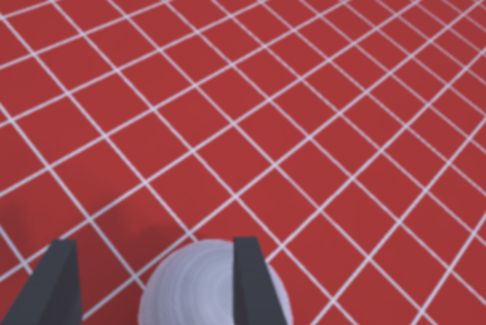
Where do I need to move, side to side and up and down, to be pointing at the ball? right: 11 millimetres and down: 32 millimetres
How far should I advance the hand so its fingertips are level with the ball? about 23 millimetres
